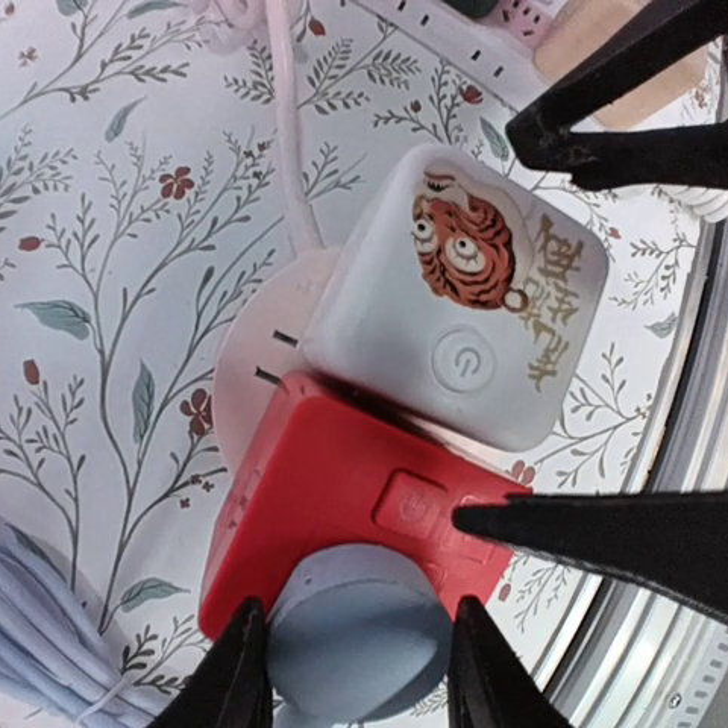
If the image were rotated 90 degrees counterclockwise, would the red cube socket located at (329, 476) be below or above the beige socket located at (586, 23)?
below
In the camera's view, which way would the red cube socket located at (329, 476) need to slide to line up with the beige socket located at (586, 23): left or right?
right
In top-left-origin pixel coordinates, would checking whether the y of the red cube socket located at (329, 476) is below the y of the beige socket located at (586, 23) numerically return true?
no
If the beige socket located at (586, 23) and the red cube socket located at (329, 476) were towed in a line straight toward the camera, would the red cube socket located at (329, 476) be in front?
yes
If the items were listed from top to bottom as they appear in the image, would the beige socket located at (586, 23) come before the red cube socket located at (329, 476)?
yes
At a constant speed, which of the beige socket located at (586, 23) or the red cube socket located at (329, 476) would the camera reach sooner if heading straight for it?
the red cube socket
